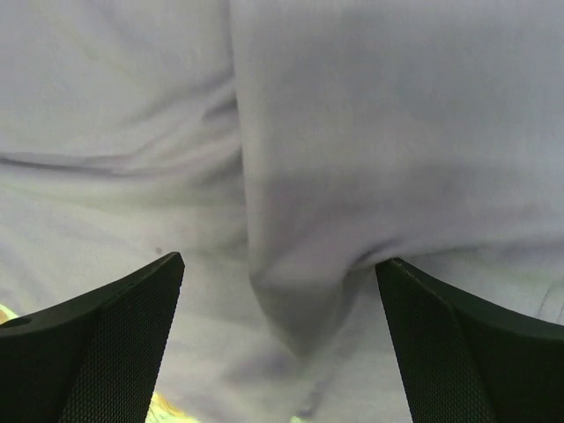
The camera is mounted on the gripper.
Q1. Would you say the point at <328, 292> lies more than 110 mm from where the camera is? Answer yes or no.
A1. Yes

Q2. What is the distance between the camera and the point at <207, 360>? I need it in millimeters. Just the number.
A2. 211

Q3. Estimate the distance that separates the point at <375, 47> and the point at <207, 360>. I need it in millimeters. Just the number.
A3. 190

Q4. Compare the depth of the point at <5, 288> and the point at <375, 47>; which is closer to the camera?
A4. point at <375, 47>

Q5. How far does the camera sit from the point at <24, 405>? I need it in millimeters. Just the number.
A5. 63

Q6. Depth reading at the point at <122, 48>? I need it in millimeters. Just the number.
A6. 148

